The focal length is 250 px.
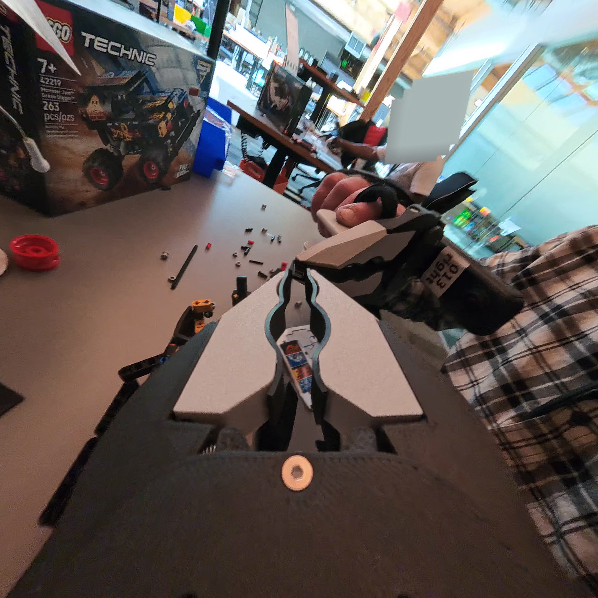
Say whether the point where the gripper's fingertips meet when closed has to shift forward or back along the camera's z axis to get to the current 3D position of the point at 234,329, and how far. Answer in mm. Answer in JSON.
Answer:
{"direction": "back", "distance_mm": 61}

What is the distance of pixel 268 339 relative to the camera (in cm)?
8.7

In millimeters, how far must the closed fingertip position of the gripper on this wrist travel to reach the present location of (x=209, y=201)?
400

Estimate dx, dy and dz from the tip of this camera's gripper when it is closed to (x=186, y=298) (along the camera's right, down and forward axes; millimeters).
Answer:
(-134, 15, 147)

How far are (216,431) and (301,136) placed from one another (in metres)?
2.053

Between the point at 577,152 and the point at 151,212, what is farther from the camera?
the point at 577,152

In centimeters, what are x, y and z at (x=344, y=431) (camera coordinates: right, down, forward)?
(1.3, 3.7, 7.1)

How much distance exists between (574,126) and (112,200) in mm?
4568

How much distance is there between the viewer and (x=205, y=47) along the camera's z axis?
9.366 feet

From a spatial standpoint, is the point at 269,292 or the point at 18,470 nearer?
the point at 269,292

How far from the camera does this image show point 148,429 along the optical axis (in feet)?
0.198

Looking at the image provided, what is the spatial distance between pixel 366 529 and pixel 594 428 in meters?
0.294

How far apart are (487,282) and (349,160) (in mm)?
2193

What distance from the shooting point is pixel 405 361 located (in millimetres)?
78

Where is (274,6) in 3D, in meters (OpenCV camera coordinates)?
(-0.441, -5.211, 4.468)

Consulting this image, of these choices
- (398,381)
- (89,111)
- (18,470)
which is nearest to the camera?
(398,381)

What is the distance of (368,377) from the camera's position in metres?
0.073

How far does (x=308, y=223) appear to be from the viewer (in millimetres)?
633

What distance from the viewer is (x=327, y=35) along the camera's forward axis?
15.665 feet

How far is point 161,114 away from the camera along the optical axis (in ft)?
1.101

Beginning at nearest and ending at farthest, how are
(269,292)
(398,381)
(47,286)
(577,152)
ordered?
1. (398,381)
2. (269,292)
3. (47,286)
4. (577,152)

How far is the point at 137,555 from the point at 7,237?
0.344 metres

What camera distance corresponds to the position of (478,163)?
11.422 ft

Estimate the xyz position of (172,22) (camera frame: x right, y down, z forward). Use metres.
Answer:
(-1.156, -2.524, 2.291)

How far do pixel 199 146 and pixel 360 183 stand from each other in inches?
15.78

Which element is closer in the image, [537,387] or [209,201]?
[537,387]

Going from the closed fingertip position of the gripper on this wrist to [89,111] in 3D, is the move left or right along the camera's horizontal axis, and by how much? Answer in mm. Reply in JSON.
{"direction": "left", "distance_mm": 212}
